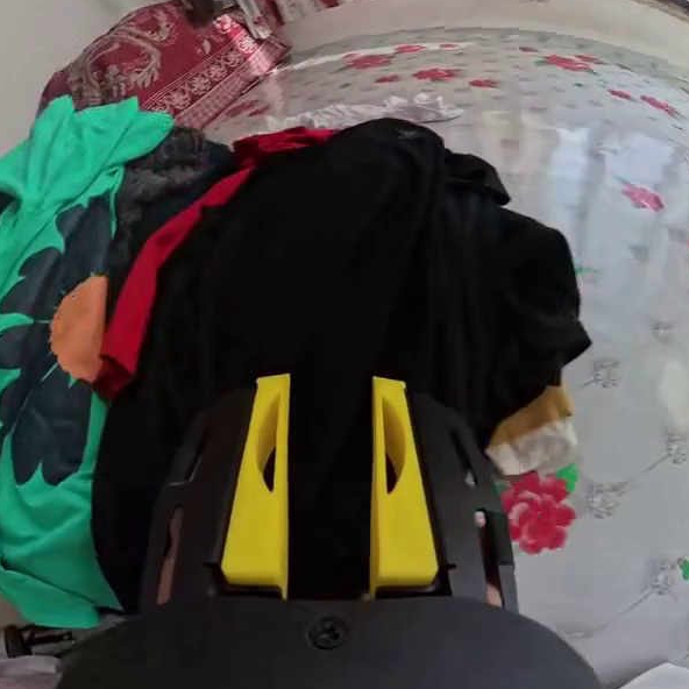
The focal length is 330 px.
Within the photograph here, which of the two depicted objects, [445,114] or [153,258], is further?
[445,114]

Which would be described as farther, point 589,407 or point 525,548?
point 589,407

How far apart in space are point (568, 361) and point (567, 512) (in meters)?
0.156

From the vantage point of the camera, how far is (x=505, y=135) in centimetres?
62.0

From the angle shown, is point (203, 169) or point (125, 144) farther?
point (203, 169)

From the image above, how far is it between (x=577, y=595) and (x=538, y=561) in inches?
2.43

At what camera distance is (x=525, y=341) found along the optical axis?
283 millimetres

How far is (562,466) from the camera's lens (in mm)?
285

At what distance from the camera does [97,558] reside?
22.9 cm

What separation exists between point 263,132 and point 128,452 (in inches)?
41.41

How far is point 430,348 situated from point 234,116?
1452 millimetres

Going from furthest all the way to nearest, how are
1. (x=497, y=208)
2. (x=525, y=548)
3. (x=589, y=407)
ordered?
1. (x=497, y=208)
2. (x=589, y=407)
3. (x=525, y=548)

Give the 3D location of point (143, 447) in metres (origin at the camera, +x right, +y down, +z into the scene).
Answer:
(-0.180, 0.088, 0.249)

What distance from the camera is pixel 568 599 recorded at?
0.697ft

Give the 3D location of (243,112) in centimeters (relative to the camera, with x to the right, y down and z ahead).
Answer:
(-42.5, -101.5, 119.0)

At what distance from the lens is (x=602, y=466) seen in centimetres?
27.1

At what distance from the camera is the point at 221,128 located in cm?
115.3

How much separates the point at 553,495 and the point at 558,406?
3.70 inches

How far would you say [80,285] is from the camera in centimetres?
27.8

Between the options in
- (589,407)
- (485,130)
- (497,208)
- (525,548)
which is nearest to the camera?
(525,548)

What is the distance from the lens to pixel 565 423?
0.298 metres

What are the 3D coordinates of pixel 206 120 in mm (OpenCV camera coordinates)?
(-626, -1054, 1253)

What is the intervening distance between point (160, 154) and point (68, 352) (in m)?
0.311
